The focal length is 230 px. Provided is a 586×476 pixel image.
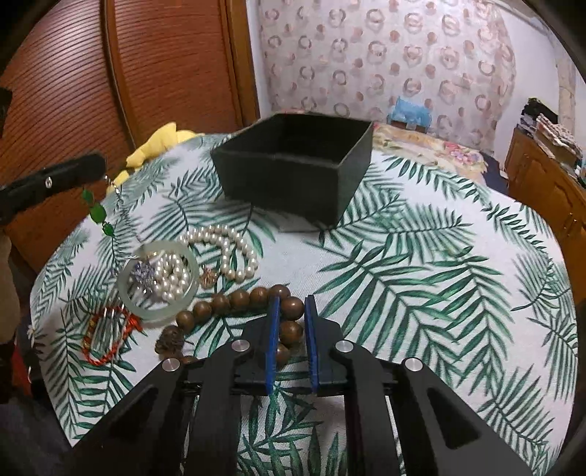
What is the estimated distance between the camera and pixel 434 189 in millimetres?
215

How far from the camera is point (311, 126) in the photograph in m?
0.25

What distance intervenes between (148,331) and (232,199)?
0.509 ft

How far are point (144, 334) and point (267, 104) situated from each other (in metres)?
2.49

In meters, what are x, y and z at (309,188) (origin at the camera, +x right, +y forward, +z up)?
(0.013, 0.170, 0.045)

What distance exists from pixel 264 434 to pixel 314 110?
230.9 cm

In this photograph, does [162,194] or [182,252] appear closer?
[182,252]

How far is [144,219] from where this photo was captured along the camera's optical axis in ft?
0.76

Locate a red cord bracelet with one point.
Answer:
[106,333]

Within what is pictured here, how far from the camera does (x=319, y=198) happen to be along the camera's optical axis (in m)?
0.17

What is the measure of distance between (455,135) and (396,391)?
2129mm

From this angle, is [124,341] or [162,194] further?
[162,194]

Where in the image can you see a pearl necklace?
[227,249]

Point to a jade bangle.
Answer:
[158,282]

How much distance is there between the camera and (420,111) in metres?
1.40

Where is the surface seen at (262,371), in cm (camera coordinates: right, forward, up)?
(-1.0, 7.0, -4.4)

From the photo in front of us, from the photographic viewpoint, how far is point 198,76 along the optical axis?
842 millimetres

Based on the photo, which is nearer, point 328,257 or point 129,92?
point 328,257

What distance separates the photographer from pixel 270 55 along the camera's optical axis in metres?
1.60

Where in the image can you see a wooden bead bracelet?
(238,300)

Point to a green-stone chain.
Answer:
[97, 211]

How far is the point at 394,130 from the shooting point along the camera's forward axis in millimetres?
1087
